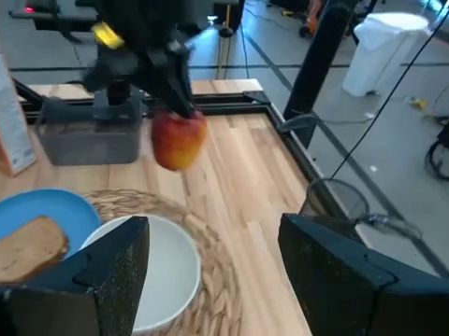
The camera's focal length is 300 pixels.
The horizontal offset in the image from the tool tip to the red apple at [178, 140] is 25 millimeters to the left.
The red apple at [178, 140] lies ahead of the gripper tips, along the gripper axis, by 254 millimeters.
